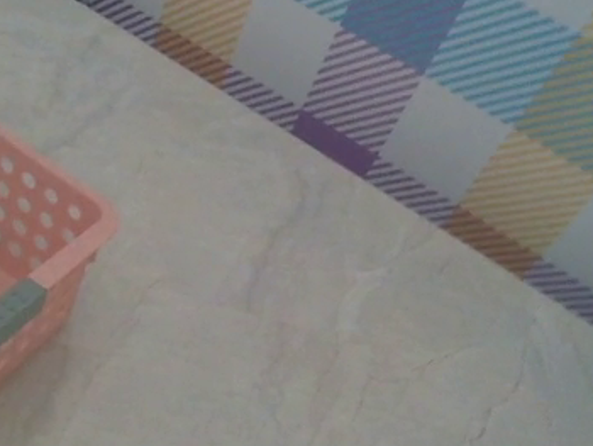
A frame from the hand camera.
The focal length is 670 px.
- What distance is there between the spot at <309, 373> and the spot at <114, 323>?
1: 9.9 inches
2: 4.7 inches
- 2
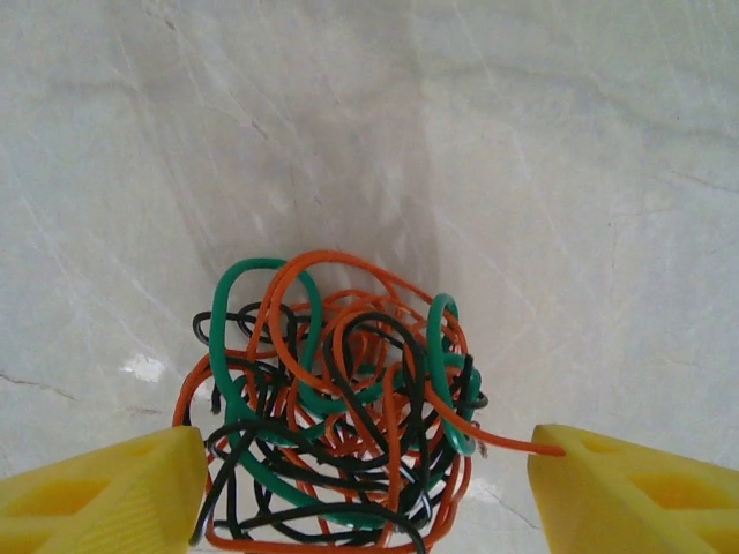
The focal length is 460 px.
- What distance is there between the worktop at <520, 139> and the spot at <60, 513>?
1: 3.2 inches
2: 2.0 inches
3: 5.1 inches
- 3
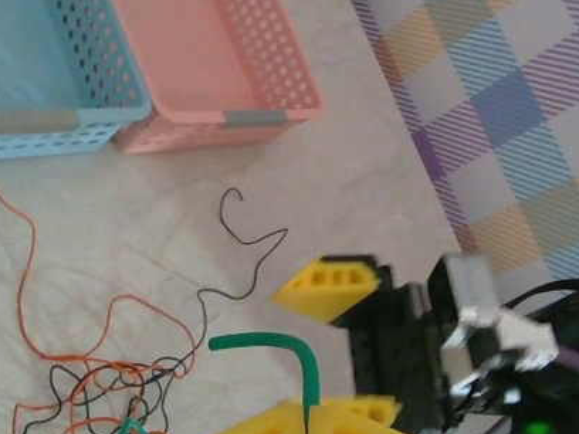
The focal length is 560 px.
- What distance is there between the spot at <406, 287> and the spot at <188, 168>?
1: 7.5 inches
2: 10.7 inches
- 2
